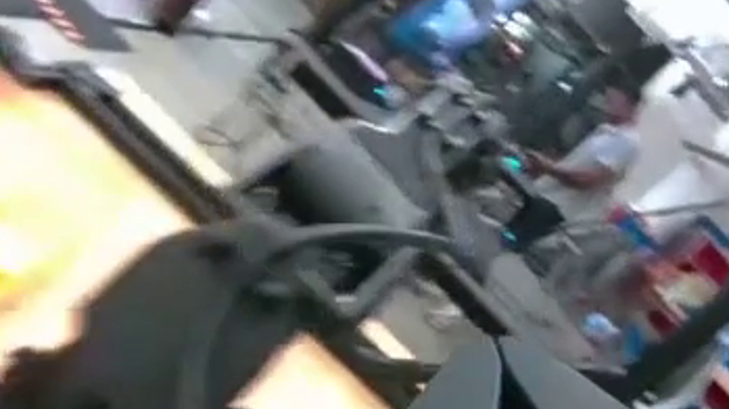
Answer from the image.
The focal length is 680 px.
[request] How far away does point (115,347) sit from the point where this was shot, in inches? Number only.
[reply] 9.2
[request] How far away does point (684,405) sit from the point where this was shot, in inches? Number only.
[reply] 135.8
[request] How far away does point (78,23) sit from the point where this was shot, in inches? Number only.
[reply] 128.2
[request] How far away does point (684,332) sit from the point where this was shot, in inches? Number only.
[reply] 28.3
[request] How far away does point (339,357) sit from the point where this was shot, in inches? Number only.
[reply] 31.6
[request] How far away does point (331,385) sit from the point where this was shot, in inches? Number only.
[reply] 29.4
